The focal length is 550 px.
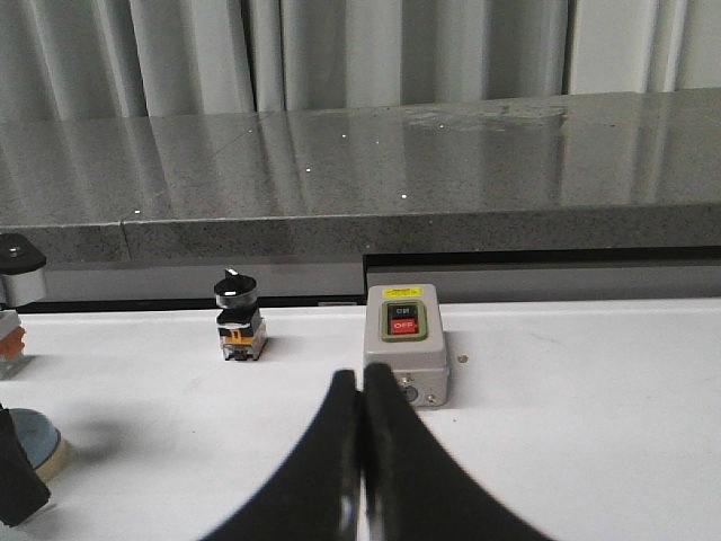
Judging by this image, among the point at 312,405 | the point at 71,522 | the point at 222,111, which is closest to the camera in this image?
the point at 71,522

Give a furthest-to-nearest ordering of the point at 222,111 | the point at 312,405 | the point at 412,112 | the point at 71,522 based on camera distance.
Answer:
the point at 222,111, the point at 412,112, the point at 312,405, the point at 71,522

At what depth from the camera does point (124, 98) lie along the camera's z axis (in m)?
1.109

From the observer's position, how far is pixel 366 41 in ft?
3.485

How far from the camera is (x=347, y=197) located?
1.791 ft

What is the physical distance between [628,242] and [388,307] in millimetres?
222

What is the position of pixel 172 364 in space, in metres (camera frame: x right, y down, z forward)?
(-0.154, 0.090, 0.466)

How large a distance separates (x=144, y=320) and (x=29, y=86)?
0.872 m

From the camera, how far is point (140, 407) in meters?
0.418

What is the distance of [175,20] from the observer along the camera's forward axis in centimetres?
106.0

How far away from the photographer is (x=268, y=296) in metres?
0.551

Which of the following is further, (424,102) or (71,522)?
(424,102)

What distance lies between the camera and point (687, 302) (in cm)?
50.7

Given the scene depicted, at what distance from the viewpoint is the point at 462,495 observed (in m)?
0.069

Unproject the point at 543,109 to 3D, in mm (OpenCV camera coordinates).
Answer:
(306, -242, 915)

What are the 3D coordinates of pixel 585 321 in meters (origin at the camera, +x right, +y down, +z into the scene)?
(0.199, 0.056, 0.487)

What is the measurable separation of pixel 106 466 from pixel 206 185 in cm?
33.3

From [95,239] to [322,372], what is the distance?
0.254 m

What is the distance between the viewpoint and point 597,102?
95.2 cm

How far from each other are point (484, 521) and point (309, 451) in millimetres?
28

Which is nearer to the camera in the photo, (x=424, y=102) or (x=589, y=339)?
(x=589, y=339)
